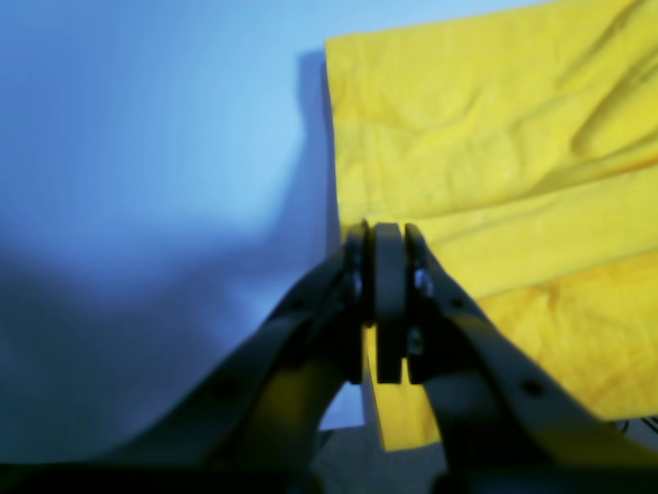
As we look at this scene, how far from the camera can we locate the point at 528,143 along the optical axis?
0.606ft

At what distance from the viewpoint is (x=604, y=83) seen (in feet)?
0.585

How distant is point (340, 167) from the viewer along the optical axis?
0.201 m

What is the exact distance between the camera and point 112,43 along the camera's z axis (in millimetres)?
246

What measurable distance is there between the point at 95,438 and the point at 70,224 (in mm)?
134

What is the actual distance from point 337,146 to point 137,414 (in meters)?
0.201

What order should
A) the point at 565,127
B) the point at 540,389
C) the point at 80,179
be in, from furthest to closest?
the point at 80,179 → the point at 565,127 → the point at 540,389

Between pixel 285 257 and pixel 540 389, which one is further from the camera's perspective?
pixel 285 257

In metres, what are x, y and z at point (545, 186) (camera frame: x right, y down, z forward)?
(0.114, -0.032, 0.182)

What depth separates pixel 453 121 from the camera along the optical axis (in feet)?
0.639

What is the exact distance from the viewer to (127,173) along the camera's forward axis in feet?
0.801

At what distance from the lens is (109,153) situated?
24.7 centimetres

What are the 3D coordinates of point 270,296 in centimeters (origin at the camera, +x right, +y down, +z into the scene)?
(-3.2, 2.9, 22.0)

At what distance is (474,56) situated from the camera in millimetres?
192

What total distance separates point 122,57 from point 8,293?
16.7cm

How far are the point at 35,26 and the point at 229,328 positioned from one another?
0.230 metres

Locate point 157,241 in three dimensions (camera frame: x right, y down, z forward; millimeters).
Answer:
(-101, -3, 239)

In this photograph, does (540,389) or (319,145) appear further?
(319,145)

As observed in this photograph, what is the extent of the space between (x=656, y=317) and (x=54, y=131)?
0.361 metres

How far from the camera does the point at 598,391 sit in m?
0.167

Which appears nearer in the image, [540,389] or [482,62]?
[540,389]

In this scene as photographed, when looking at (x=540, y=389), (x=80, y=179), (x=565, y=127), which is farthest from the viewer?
(x=80, y=179)

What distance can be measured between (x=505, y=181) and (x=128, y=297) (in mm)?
231
